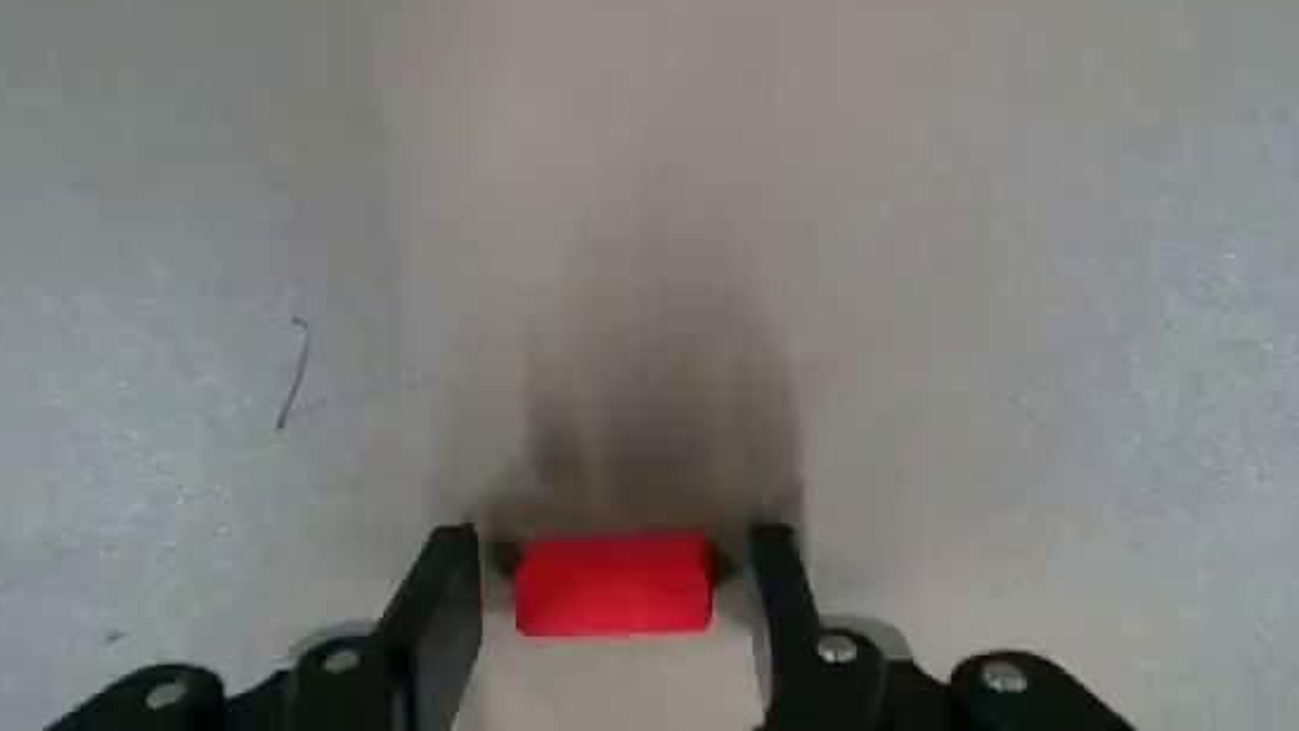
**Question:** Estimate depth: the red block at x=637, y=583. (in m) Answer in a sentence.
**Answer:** The depth of the red block at x=637, y=583 is 0.145 meters.

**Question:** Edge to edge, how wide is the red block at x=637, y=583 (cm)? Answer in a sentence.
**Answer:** The true width of the red block at x=637, y=583 is 1.5 centimeters.

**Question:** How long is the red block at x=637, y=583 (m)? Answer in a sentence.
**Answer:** End to end, the red block at x=637, y=583 spans about 0.032 meters.

